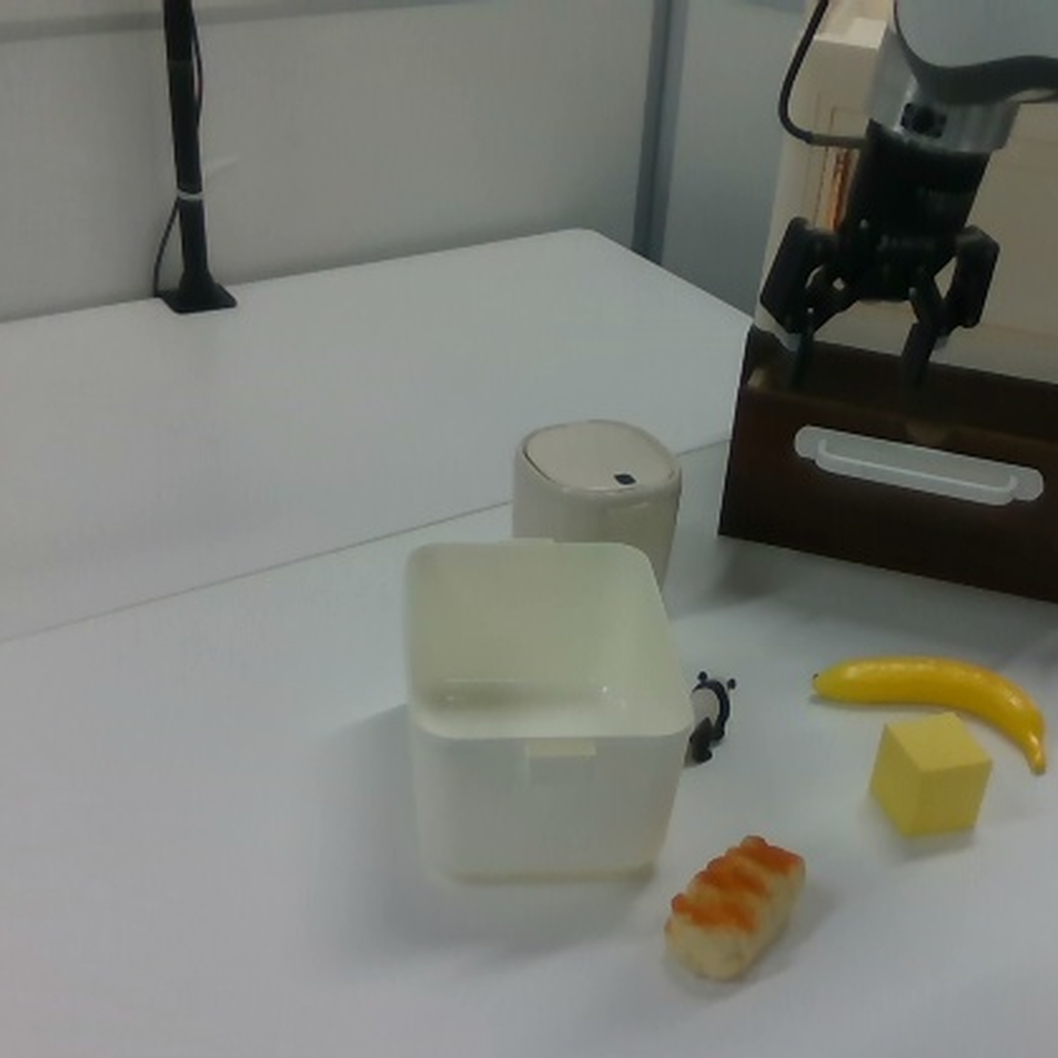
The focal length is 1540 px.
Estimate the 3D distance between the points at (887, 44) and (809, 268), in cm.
13.3
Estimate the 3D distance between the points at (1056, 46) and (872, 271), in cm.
24.8
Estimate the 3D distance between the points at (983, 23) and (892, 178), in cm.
18.4
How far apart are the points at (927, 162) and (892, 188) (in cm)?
2.4
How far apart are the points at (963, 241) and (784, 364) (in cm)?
13.6
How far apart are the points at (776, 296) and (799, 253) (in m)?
0.036
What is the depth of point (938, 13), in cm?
72.8
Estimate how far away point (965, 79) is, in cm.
73.9
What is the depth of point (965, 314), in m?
0.993
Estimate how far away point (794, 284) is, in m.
0.931
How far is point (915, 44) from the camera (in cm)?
74.7
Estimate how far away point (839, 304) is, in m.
0.946
